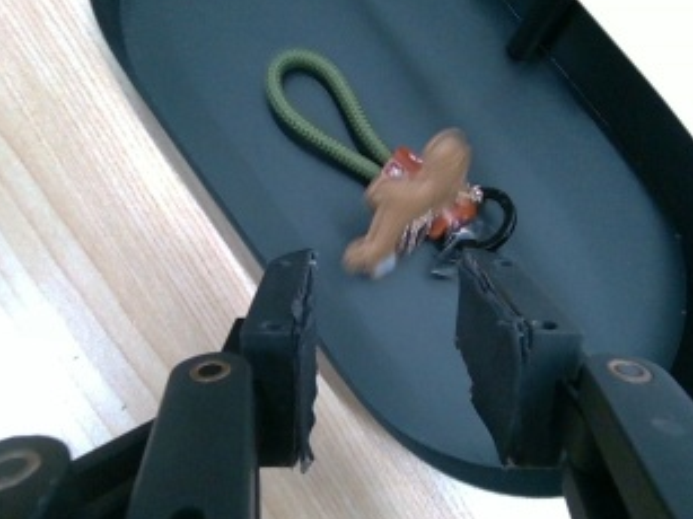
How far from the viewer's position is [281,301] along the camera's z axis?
8.1 cm

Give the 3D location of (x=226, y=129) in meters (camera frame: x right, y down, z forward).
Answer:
(-0.049, -0.054, 0.203)

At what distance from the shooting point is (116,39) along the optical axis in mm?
202

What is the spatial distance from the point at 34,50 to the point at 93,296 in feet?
0.354

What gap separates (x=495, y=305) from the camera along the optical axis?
8.2cm

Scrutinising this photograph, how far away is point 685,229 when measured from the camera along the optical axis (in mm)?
194

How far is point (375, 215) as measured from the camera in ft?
0.625

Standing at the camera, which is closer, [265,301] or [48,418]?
[265,301]

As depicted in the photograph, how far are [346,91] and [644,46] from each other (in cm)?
13.4

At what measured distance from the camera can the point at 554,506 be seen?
0.184m

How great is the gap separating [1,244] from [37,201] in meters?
0.021

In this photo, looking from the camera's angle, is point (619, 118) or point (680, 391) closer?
point (680, 391)

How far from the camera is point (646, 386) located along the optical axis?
65 millimetres

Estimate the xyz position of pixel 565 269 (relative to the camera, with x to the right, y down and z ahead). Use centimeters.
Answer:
(8.8, 0.4, 19.7)

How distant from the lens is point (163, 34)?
208 millimetres

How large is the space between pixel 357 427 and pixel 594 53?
172mm

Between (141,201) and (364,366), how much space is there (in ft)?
0.361

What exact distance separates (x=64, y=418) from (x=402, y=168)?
159 mm

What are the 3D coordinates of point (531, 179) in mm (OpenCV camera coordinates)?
(76, -33, 203)

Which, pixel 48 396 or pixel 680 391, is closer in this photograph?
pixel 680 391

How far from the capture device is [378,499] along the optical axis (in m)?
0.182
